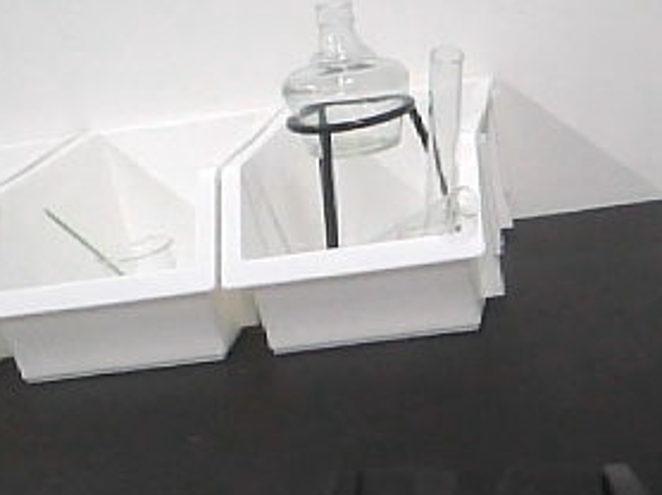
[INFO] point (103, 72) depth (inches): 36.1
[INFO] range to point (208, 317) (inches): 28.3
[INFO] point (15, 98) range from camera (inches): 36.8
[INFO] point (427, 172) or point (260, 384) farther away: point (427, 172)
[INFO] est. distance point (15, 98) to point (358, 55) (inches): 12.8
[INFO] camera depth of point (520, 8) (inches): 33.3
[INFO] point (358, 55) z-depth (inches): 28.8
